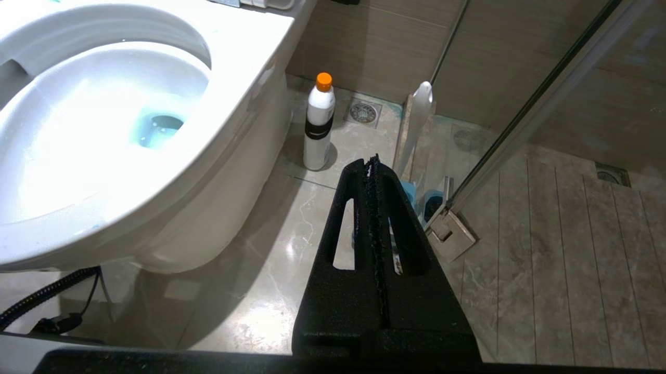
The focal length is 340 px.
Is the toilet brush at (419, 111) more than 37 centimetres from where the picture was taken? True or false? true
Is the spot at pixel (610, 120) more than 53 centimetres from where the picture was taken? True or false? true
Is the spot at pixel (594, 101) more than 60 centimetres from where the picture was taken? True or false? true
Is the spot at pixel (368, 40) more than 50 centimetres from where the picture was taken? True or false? true
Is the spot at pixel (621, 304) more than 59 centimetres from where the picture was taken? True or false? true
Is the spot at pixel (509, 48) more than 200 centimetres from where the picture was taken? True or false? false
